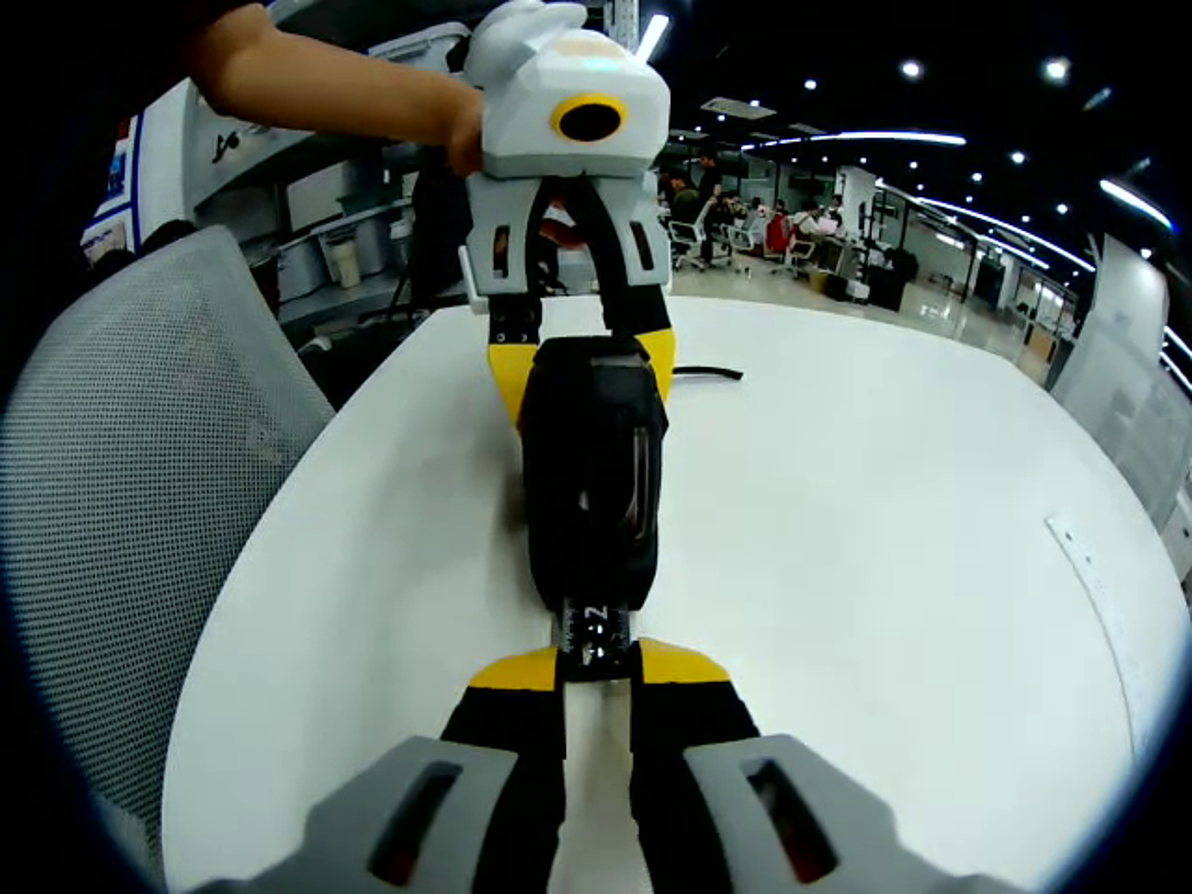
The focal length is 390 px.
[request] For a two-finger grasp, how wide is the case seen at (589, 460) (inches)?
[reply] about 1.7 in
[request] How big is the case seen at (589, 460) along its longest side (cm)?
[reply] about 9.1 cm
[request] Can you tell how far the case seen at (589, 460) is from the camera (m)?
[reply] about 0.113 m
